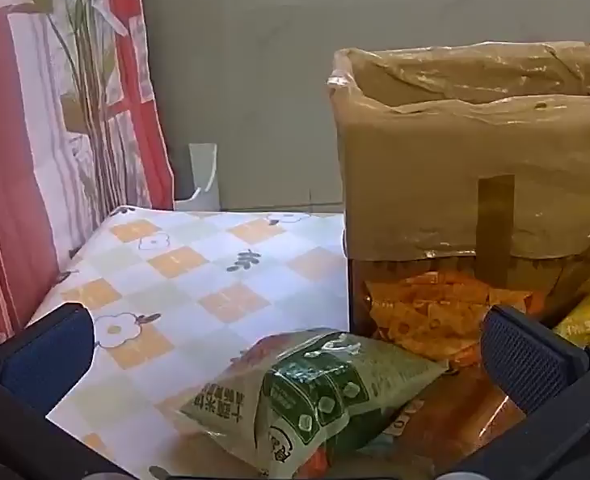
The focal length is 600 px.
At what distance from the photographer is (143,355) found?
0.54 meters

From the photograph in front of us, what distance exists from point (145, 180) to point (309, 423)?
27.07 inches

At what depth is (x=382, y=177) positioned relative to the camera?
43.9 cm

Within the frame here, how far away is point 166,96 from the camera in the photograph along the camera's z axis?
1662mm

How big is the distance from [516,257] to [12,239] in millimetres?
511

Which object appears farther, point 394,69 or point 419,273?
point 394,69

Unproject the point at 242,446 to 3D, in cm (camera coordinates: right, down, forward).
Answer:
(-3.6, 14.3, 40.0)

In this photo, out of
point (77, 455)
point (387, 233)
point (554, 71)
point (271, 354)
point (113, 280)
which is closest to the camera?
point (77, 455)

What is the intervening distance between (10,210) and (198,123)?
44.82 inches

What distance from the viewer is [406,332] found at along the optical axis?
428 mm

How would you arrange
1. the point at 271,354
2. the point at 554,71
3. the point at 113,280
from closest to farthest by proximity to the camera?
the point at 271,354
the point at 554,71
the point at 113,280

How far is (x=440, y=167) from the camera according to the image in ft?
1.41

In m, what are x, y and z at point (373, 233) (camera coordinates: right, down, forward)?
(0.061, -0.005, 0.465)

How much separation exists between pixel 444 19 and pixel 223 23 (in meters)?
0.61

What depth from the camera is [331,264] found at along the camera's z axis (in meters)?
0.66

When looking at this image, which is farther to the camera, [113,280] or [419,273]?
[113,280]

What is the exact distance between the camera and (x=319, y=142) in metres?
1.74

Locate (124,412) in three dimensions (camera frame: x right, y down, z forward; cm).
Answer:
(-14.0, 14.6, 47.7)

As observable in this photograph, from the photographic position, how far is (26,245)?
2.123 feet

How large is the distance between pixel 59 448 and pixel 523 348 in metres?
0.09

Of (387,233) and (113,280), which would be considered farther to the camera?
(113,280)

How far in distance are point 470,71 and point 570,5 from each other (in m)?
1.23

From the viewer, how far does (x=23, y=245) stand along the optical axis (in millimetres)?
638
